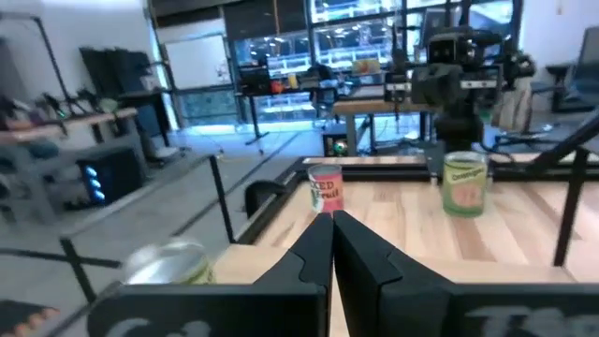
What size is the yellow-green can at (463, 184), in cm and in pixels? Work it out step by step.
Actual span ≈ 11.2 cm
Endpoints: (462, 216), (466, 152)
Span in the image = √((466 - 462)² + (216 - 152)²) = 64 px
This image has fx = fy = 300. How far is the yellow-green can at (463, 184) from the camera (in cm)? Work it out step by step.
Depth = focal length × actual span / span in the image = 300 × 11.2 / 64 = 52.5 cm
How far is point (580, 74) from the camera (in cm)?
339.7
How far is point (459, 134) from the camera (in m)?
0.619
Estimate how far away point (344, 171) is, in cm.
76.6
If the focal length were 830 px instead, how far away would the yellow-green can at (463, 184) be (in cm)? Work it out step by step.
Depth = focal length × actual span / span in the image = 830 × 11.2 / 64 = 145.2 cm
